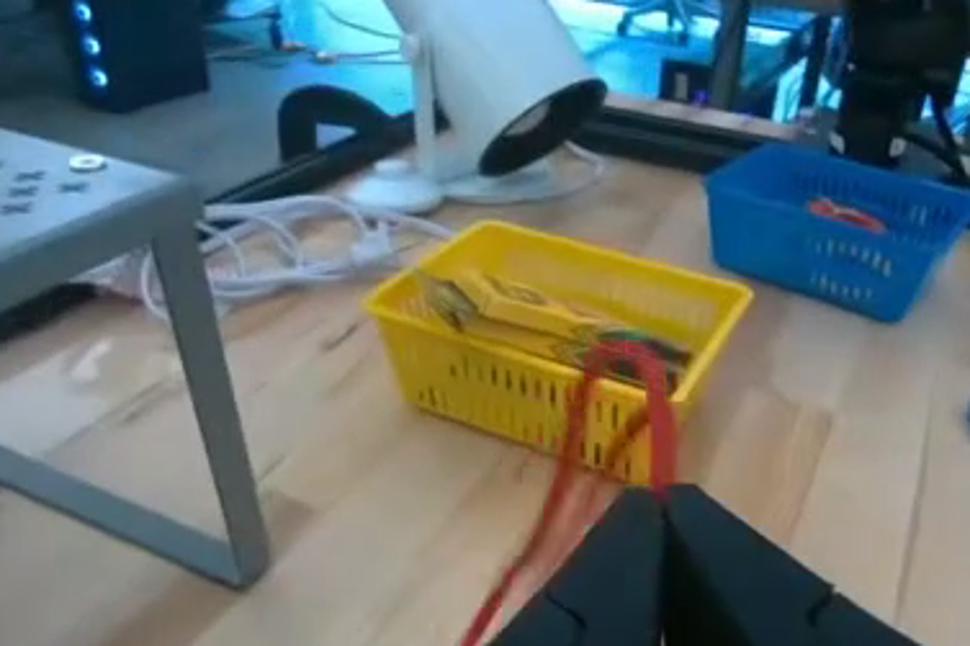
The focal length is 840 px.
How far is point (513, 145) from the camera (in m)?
0.616
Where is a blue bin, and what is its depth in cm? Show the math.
Pixel: (855, 266)
Edge pixels: (709, 197), (938, 259)
Size in the image = √((938 − 709)² + (259 − 197)²) = 237 px
Physical size ≈ 14.1 cm
Distance from the camera = focal length × physical size ÷ size in the image = 840 × 14.1 ÷ 237 = 50.0 cm
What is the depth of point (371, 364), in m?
0.432
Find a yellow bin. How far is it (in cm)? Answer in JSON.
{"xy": [485, 384], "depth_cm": 36.5}
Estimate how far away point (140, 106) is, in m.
3.435
